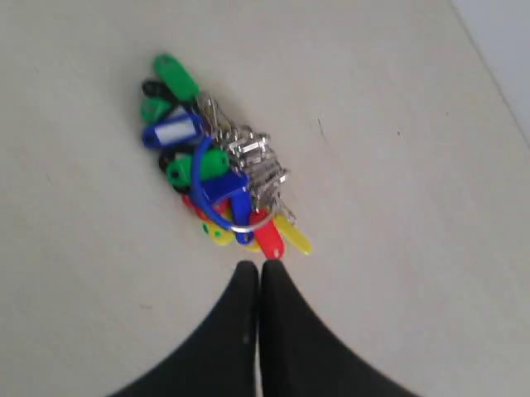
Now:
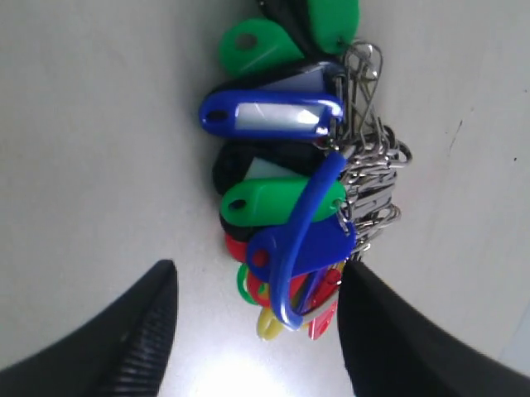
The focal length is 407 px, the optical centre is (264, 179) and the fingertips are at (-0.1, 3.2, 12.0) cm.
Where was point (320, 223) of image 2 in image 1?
[223, 174]
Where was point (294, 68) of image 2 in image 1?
[171, 110]
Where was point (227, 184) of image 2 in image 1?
[167, 168]
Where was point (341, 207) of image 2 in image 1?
[233, 165]
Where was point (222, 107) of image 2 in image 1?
[149, 135]
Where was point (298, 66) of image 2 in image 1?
[172, 108]
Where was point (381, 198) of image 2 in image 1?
[268, 163]
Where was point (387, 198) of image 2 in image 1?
[275, 164]
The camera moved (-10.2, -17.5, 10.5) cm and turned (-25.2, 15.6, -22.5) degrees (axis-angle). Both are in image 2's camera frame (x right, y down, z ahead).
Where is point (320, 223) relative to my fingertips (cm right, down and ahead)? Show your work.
In image 1: (223, 174)
Lens distortion: small
With the camera's turn undone = (223, 174) rotated by (25.2, -15.6, 22.5) degrees = (140, -67)
Parallax in y = -67 − 223 = -290 px
Pixels from centre = -67 − 179 = -246 px
Depth = (focal length × move down − pixels from centre × move ahead) / parallax = (407 × (-17.5) − (-246) × 10.5) / (-290) = (-7122.5 − (-2583)) / (-290) = -4539.5 / (-290) = 15.7 cm
Right of the camera = (x − centre x) × depth / focal length = (320 − 264) × 15.7 / 407 = 2.2 cm
Down from the camera = (y − centre y) × depth / focal length = (223 − 179) × 15.7 / 407 = 1.7 cm
From the fingertips = (right, down, depth) − fingertips = (2.2, 1.7, 15.7) − (-0.1, 3.2, 12.0) = (2.3, -1.5, 3.7) cm
If I closed now, would that point be between the fingertips? no
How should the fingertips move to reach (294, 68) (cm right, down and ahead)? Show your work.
In image 1: (171, 110)
Lens distortion: small
With the camera's turn undone = (171, 110) rotated by (25.2, -15.6, 22.5) degrees = (97, -194)
Parallax in y = -194 − 68 = -262 px
Pixels from centre = -194 − 179 = -373 px
Depth = (focal length × move down − pixels from centre × move ahead) / parallax = (407 × (-17.5) − (-373) × 10.5) / (-262) = (-7122.5 − (-3916.5)) / (-262) = -3206 / (-262) = 12.2 cm
Right of the camera = (x − centre x) × depth / focal length = (294 − 264) × 12.2 / 407 = 0.9 cm
Down from the camera = (y − centre y) × depth / focal length = (68 − 179) × 12.2 / 407 = -3.3 cm
From the fingertips = (right, down, depth) − fingertips = (0.9, -3.3, 12.2) − (-0.1, 3.2, 12.0) = (1.0, -6.5, 0.2) cm
If I closed now, would that point be between the fingertips? no
